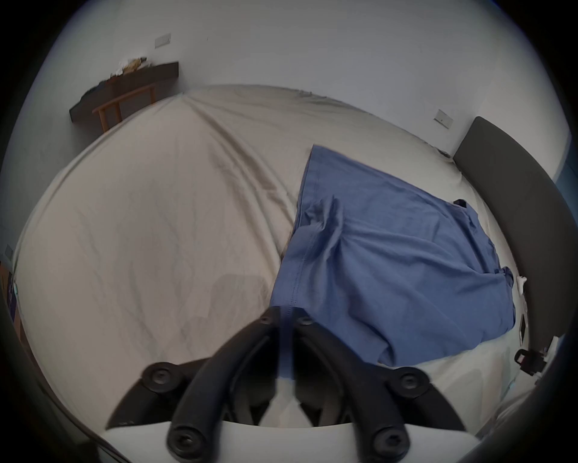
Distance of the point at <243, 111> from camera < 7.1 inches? no
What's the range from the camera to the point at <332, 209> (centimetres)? 21.4 centimetres
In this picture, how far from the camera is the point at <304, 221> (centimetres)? 19.7 centimetres
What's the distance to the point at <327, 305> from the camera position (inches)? 5.5 inches
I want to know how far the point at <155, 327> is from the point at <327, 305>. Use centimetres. 15.6 centimetres
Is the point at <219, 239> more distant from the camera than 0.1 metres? yes
